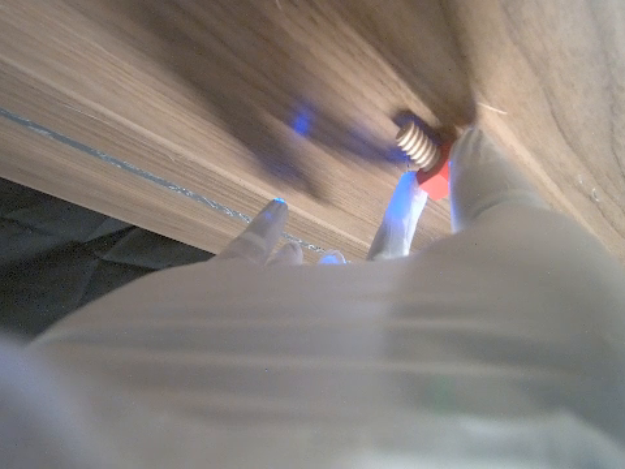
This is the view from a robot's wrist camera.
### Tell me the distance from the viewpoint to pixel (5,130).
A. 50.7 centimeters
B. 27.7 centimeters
B. 27.7 centimeters

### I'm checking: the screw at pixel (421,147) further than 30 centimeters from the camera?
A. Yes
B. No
B. No

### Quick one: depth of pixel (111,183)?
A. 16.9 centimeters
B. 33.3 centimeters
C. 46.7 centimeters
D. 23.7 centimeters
B. 33.3 centimeters

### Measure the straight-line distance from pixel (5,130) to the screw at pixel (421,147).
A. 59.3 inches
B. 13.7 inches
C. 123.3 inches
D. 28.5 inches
B. 13.7 inches

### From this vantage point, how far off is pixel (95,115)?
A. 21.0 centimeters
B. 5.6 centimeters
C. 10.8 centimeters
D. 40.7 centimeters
A. 21.0 centimeters

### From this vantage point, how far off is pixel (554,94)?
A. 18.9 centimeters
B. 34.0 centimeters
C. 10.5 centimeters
C. 10.5 centimeters

